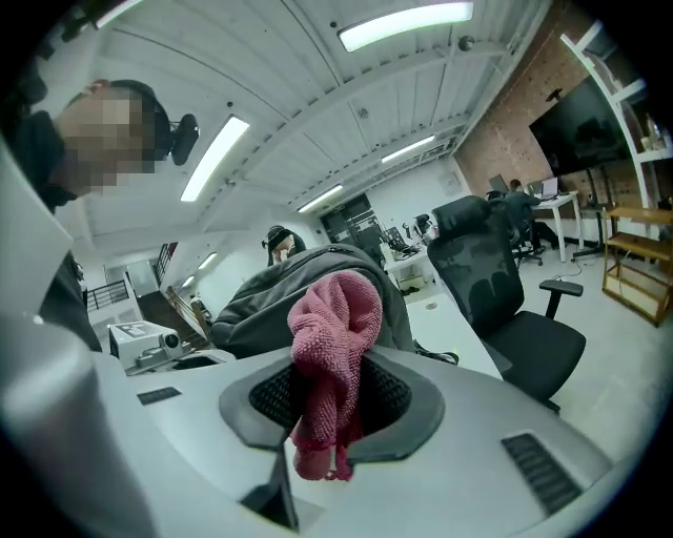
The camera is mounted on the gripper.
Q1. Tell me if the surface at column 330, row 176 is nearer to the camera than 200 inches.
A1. Yes.

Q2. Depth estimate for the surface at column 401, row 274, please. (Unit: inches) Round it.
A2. Approximately 111 inches.

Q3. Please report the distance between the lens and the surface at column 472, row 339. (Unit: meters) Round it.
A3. 0.36 meters.

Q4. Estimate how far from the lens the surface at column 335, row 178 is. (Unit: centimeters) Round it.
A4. It's 352 centimeters away.

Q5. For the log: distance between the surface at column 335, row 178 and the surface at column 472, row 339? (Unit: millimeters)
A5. Just about 3939 millimeters.

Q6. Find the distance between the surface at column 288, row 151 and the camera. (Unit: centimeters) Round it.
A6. 212 centimeters from the camera.

